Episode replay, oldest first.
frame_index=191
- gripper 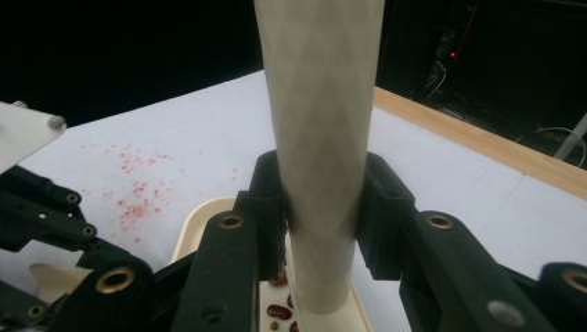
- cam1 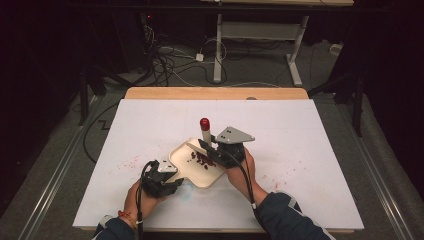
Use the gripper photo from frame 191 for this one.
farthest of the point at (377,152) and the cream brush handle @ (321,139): the point at (377,152)
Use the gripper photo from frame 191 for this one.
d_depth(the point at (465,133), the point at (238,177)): 114 mm
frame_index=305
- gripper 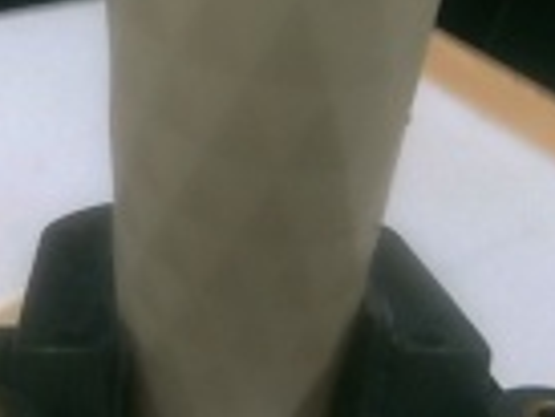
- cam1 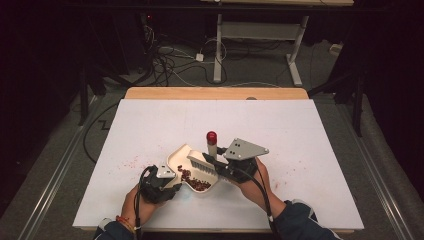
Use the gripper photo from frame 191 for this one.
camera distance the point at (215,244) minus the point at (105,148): -267 mm
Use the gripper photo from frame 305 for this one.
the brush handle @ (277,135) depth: 67 mm
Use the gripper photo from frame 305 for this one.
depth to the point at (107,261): 92 mm
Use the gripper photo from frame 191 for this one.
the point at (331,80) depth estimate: 61 mm
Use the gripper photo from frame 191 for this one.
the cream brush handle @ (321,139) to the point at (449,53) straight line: 1962 mm
